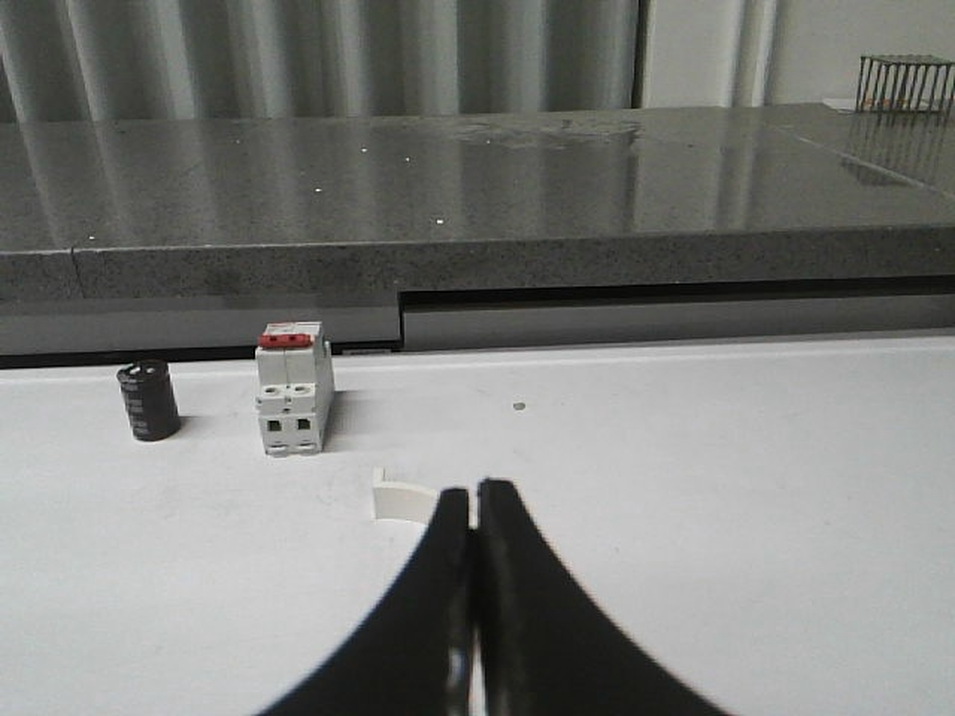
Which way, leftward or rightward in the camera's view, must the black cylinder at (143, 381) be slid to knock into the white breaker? rightward
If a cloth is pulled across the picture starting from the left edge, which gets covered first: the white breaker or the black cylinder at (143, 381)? the black cylinder
